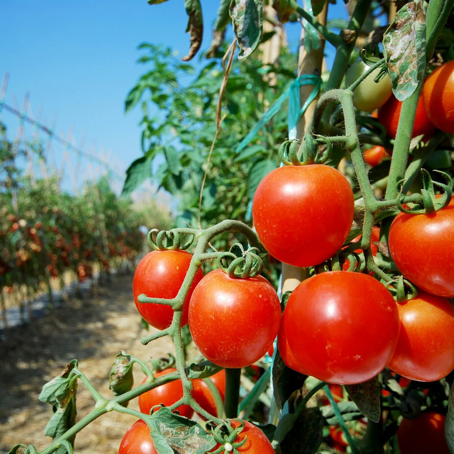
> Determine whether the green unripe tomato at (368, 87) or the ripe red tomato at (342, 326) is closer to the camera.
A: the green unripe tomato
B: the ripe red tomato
B
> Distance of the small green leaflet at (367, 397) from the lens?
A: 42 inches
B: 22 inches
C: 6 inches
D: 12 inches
D
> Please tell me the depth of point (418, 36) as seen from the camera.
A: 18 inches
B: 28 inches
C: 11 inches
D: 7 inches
C
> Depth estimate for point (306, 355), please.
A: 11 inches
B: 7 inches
A
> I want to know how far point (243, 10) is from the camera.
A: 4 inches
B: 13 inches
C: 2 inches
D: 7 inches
B
